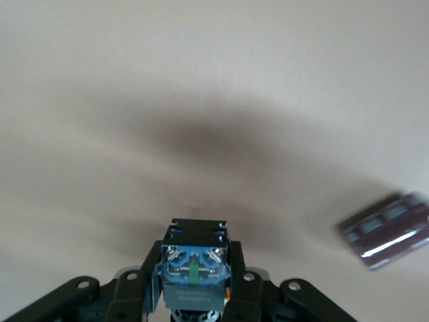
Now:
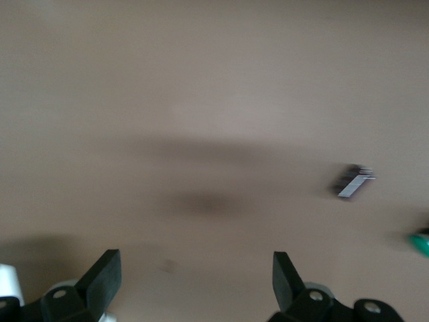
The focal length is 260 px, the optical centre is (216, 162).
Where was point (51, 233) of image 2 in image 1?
out of view
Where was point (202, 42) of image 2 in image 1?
out of view
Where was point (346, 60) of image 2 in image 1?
out of view
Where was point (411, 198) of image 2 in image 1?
out of view
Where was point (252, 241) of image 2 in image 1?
hidden
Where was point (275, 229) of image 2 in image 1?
hidden
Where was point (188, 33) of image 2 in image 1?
out of view
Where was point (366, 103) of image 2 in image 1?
out of view
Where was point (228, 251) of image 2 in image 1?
hidden
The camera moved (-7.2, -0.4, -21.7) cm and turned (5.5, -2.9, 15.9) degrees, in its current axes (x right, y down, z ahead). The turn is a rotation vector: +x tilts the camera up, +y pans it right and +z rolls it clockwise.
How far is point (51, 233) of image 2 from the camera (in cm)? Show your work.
Match in image 1: out of view, so can't triangulate
Depth ≈ 43.2 cm
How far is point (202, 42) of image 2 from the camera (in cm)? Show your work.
Match in image 1: out of view, so can't triangulate
Depth ≈ 38.0 cm
